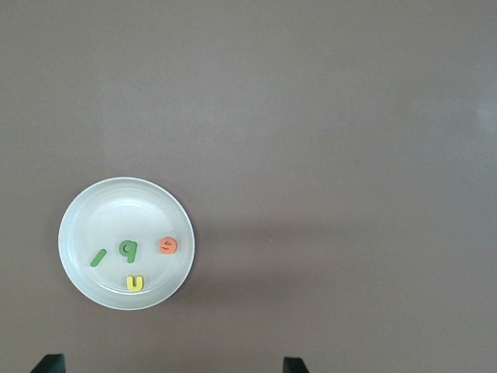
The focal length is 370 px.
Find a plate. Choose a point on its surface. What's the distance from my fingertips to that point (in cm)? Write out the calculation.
Where the fingertips would meet: pixel (177, 364), depth ≈ 16.4 cm
Plate: pixel (126, 242), depth ≈ 55.5 cm
Forward = object depth − fingertip depth = 55.5 − 16.4 = 39.1 cm
Right of the fingertips ≈ -10.2 cm
Down from the fingertips ≈ -4.1 cm
Distance = √(forward² + right² + down²) = √(39.1² + (-10.2)² + (-4.1)²) = 40.6 cm
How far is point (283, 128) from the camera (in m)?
0.533
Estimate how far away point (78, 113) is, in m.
0.530
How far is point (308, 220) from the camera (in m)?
0.556
